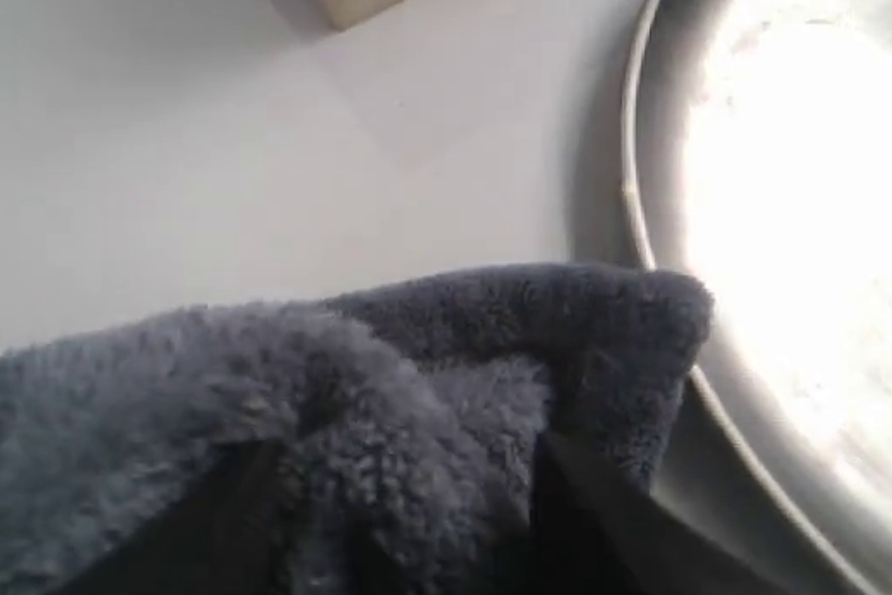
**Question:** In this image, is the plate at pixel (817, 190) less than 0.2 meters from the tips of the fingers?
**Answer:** Yep.

